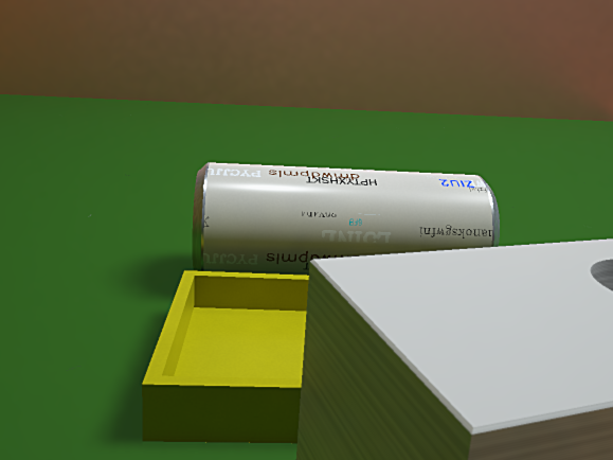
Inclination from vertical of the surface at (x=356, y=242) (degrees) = 3
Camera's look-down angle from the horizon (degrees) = 18
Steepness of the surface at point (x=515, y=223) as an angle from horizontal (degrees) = 0
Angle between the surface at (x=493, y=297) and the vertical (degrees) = 90
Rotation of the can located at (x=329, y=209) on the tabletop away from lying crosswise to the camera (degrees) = 5
